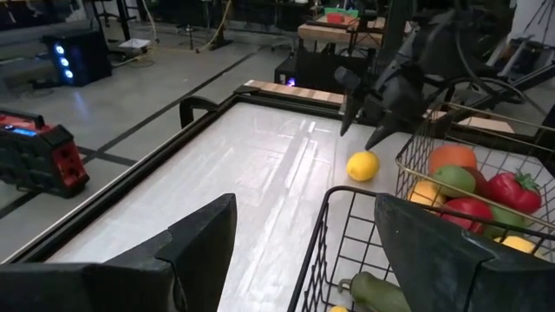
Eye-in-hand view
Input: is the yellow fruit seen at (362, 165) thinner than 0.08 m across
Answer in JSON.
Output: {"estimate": true}
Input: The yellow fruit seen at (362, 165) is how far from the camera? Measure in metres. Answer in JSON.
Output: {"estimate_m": 0.491}
